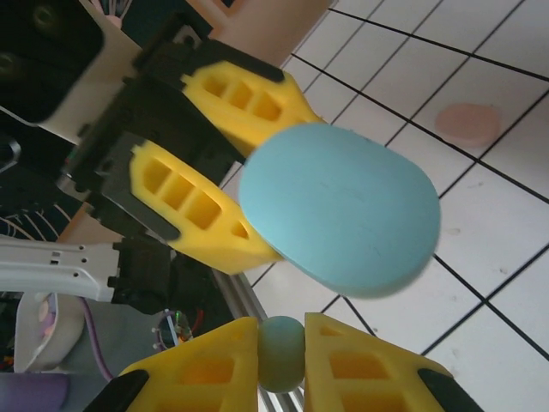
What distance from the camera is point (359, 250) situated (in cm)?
8.5

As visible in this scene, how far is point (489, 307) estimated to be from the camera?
0.292 meters

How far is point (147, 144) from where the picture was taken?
124 mm

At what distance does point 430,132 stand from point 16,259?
47.7 centimetres

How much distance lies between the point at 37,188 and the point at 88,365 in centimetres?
53.1

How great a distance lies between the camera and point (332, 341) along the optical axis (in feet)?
0.243

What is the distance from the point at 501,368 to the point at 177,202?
297 millimetres

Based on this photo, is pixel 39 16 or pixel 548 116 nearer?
pixel 39 16

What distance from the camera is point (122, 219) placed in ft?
0.529

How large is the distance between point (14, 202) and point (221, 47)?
7.52 inches

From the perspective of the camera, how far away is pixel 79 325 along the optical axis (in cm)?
67.3

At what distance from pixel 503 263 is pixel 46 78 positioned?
352 mm

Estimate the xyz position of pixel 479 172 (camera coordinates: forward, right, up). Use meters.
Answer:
(0.340, 0.207, 0.038)

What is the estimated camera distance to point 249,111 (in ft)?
0.415

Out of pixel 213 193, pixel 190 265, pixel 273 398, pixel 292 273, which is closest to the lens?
pixel 213 193

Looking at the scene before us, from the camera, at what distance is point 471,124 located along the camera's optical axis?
1.134 ft

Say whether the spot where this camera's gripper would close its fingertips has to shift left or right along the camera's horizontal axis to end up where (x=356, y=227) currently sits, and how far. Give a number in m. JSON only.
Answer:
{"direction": "right", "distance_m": 0.019}

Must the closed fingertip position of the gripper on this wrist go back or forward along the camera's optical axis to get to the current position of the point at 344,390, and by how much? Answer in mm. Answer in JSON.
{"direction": "back", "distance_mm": 36}

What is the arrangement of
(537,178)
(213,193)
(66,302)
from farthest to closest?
(66,302), (537,178), (213,193)

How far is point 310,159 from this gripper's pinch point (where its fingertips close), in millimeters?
49

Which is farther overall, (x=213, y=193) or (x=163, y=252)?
(x=163, y=252)

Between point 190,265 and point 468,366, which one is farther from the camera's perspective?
point 190,265

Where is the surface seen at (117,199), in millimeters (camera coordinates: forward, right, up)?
(122, -57, 4)

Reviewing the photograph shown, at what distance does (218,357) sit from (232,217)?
49 millimetres

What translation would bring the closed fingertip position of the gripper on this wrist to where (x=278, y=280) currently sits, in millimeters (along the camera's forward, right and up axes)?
(354, 3, -59)

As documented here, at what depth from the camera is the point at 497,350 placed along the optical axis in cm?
27.8

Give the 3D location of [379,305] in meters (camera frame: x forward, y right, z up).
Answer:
(0.352, 0.110, -0.101)
